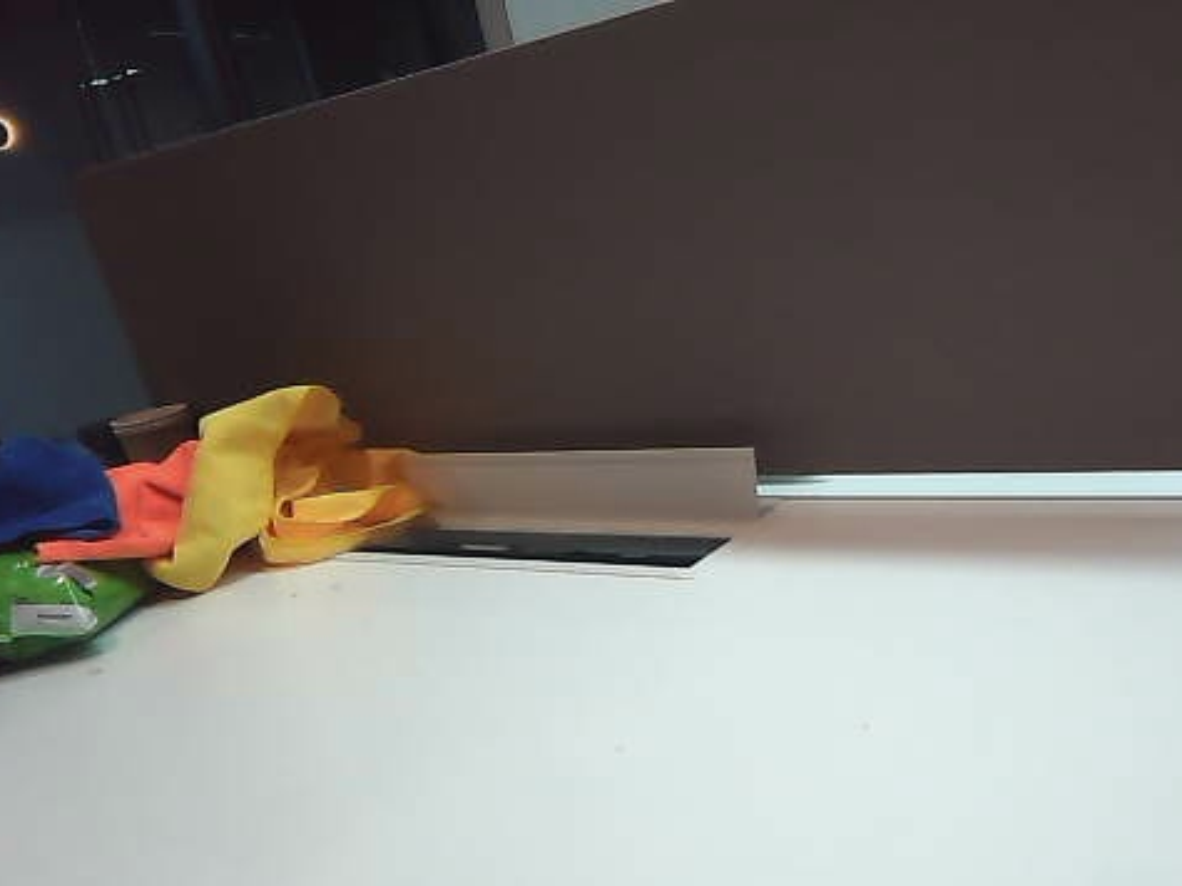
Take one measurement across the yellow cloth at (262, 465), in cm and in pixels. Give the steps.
Actual span: about 13.7 cm
Edge pixels: (242, 403), (295, 561)
Apparent span = sqrt((295 - 242)^2 + (561 - 403)^2) = 167 px
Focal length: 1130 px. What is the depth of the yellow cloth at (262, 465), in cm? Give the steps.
Distance from the camera = focal length * actual span / apparent span = 1130 * 13.7 / 167 = 92.7 cm
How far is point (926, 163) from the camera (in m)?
0.68
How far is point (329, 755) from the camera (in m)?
0.59
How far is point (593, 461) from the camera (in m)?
0.89
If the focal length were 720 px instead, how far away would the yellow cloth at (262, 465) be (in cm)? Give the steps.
Distance from the camera = focal length * actual span / apparent span = 720 * 13.7 / 167 = 59.1 cm
